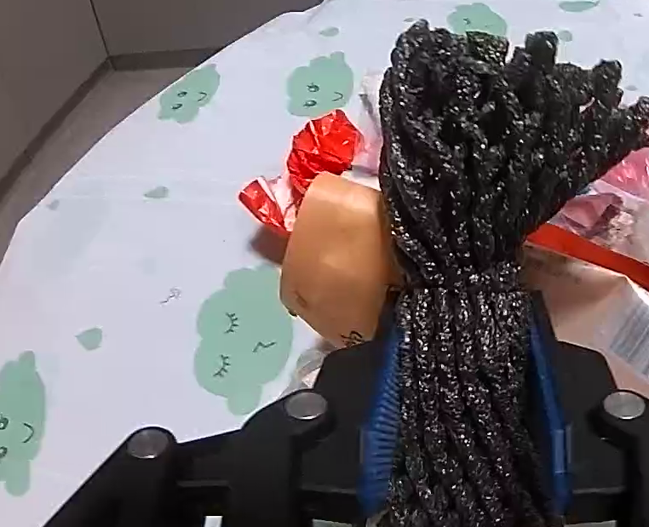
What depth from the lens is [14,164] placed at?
1.313m

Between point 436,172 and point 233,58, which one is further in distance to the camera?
point 233,58

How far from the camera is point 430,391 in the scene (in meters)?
0.095

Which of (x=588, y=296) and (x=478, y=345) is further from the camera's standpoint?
(x=588, y=296)

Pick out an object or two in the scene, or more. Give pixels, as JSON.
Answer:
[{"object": "black mesh netting", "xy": [478, 266]}]

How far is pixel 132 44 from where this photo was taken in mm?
1554

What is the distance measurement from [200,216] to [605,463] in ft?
0.760

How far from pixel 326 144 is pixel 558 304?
0.145 m

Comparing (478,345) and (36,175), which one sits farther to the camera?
(36,175)

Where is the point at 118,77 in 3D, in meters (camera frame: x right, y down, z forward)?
(-0.732, -0.585, 1.626)

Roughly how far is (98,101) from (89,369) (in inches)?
62.51

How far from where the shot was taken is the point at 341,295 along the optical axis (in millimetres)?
121

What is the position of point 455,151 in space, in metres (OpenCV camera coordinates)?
(0.023, -0.020, 0.089)

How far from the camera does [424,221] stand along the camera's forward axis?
0.094 m

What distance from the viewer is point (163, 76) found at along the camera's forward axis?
62.56 inches

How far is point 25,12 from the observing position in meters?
1.199

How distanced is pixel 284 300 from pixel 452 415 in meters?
0.055

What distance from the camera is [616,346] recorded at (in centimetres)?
11.0
